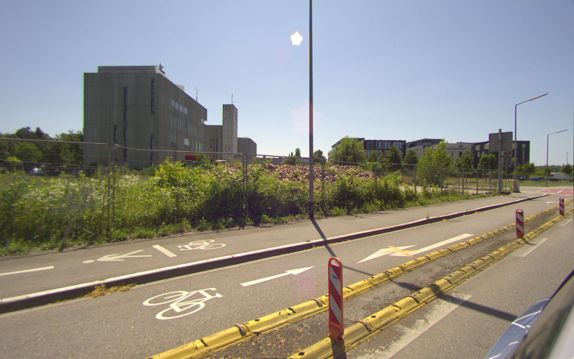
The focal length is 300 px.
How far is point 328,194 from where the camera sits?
1189 cm

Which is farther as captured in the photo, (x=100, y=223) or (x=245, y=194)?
(x=245, y=194)

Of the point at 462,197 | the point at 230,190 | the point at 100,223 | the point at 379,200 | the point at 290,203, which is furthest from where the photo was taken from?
the point at 462,197

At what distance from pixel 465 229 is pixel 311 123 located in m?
5.68

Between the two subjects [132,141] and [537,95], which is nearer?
[537,95]

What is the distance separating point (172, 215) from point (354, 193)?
7.54 meters

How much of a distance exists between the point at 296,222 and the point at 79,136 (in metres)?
89.9

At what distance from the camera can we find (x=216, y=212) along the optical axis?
8.35 m

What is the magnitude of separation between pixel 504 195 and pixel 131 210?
24951mm

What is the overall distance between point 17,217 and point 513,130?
97.3ft

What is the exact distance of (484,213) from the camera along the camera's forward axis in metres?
13.0

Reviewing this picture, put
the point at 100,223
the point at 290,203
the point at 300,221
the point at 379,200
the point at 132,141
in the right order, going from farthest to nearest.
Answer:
the point at 132,141
the point at 379,200
the point at 290,203
the point at 300,221
the point at 100,223

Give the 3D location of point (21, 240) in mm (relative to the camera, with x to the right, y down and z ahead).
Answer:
(-4973, 1174, 5644)

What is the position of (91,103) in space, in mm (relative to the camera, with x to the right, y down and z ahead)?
(-44498, -16162, 68832)

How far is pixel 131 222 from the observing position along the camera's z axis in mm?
6954

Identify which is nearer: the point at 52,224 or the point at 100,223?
the point at 52,224

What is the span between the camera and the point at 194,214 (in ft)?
26.0

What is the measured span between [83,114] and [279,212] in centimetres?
7680

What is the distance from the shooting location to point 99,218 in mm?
6425

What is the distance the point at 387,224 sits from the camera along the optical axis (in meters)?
9.21

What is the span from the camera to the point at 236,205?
8.51 m

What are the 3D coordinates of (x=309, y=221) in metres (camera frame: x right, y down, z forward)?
(0.81, 1.35, 9.12)

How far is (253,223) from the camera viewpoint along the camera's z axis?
8.32 meters
